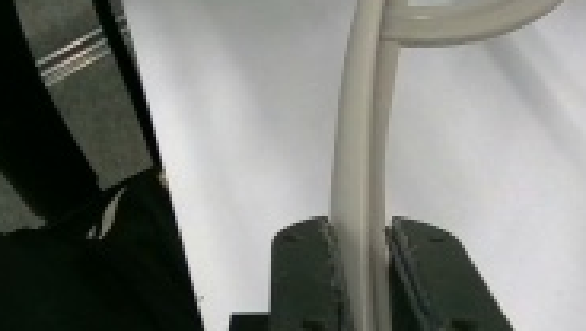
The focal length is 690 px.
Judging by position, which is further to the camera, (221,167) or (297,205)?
(221,167)

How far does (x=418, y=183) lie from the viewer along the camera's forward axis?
238 millimetres

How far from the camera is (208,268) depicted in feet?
0.81

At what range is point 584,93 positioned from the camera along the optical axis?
0.24m

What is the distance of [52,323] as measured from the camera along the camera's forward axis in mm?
308

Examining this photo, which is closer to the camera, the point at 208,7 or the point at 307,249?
the point at 307,249

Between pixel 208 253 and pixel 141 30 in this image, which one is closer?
pixel 208 253

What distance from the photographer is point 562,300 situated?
0.20 m

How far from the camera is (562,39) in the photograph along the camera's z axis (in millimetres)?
252

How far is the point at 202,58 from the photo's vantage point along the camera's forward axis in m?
0.31

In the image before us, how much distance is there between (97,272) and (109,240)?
57 millimetres

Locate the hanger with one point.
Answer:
[361, 112]

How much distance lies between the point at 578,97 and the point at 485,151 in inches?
1.43

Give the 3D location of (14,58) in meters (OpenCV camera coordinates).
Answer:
(-0.194, -0.073, 0.493)

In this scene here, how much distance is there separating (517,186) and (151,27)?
0.19 metres

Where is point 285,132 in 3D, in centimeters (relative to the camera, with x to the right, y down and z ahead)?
(-0.3, -1.3, 27.1)

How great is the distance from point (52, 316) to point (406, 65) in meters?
0.19

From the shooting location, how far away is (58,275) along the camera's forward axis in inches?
13.26
